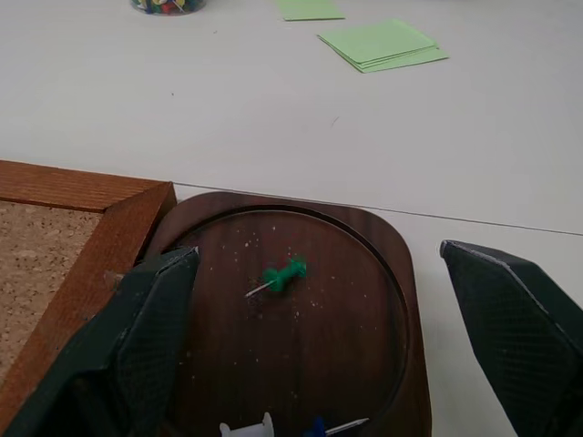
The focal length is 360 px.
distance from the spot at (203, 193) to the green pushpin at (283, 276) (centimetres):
6
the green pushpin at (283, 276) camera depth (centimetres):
12
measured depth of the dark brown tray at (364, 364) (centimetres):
11
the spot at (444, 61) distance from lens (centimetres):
27
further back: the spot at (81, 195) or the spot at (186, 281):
spot at (81, 195)
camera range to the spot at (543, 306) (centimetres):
6
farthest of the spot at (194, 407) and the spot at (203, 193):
spot at (203, 193)
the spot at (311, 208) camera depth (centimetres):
14
